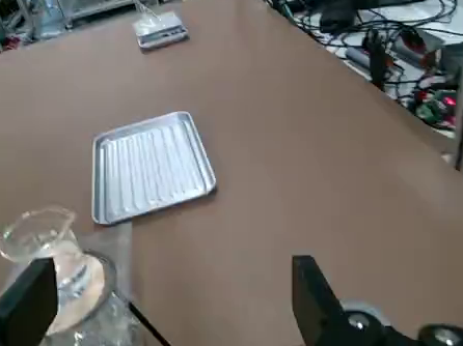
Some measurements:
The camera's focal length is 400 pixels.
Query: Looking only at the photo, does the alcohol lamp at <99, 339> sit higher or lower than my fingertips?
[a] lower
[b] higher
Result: [a] lower
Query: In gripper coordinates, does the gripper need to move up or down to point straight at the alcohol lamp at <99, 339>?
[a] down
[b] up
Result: [a] down
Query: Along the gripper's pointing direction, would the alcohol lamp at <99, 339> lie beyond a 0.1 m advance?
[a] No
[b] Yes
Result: [b] Yes
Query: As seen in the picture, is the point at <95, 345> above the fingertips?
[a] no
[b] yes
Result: [a] no
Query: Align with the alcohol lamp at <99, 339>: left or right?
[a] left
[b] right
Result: [a] left
